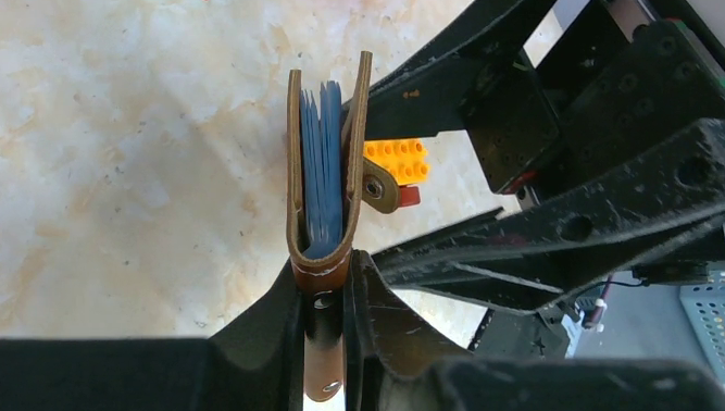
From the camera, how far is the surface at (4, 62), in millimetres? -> approximately 195 mm
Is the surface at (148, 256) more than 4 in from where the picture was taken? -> yes
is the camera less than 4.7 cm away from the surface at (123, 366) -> yes
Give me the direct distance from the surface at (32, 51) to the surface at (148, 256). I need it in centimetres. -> approximately 10.8 cm
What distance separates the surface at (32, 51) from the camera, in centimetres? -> approximately 20.3 cm
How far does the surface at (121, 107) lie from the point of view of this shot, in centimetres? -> approximately 22.7 cm
